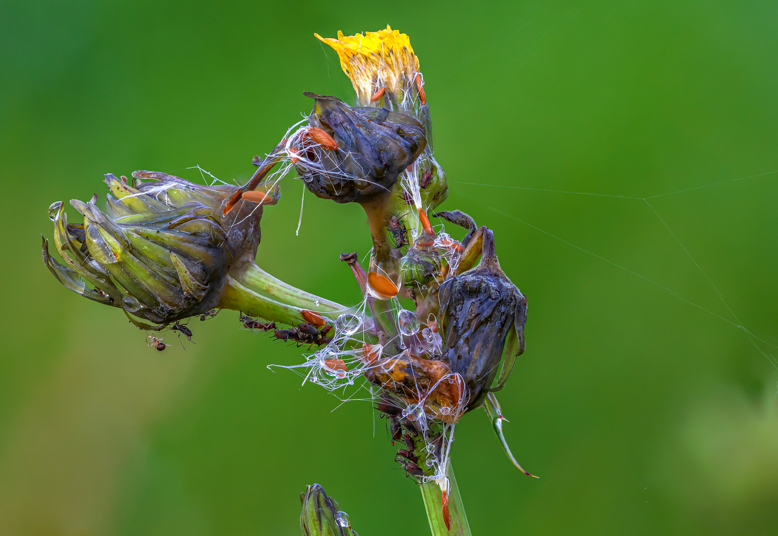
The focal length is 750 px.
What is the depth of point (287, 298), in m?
0.074
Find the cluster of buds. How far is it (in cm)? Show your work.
Position in the image: (408, 260)
Endpoints: (109, 178), (521, 341)
Span in the image = sqrt((521 - 109)^2 + (341 - 178)^2) = 443 px
Physical span ≈ 4.0 cm
Distance = focal length * physical span / span in the image = 750 * 4.0 / 443 = 6.8 cm
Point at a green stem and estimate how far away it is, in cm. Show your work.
Position in the image: (283, 290)
Endpoints: (235, 273), (344, 310)
Span in the image = sqrt((344 - 235)^2 + (310 - 273)^2) = 115 px
Physical span ≈ 1.1 cm
Distance = focal length * physical span / span in the image = 750 * 1.1 / 115 = 7.2 cm
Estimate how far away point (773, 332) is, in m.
0.098
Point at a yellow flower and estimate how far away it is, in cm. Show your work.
Position in the image: (380, 68)
Endpoints: (314, 33), (424, 103)
Span in the image = sqrt((424 - 314)^2 + (103 - 33)^2) = 130 px
Physical span ≈ 1.2 cm
Distance = focal length * physical span / span in the image = 750 * 1.2 / 130 = 6.9 cm
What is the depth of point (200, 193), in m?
0.072
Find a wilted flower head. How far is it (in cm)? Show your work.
Position in the image: (155, 246)
Endpoints: (45, 257), (257, 234)
Span in the image = sqrt((257 - 45)^2 + (257 - 234)^2) = 213 px
Physical span ≈ 1.9 cm
Distance = focal length * physical span / span in the image = 750 * 1.9 / 213 = 6.7 cm
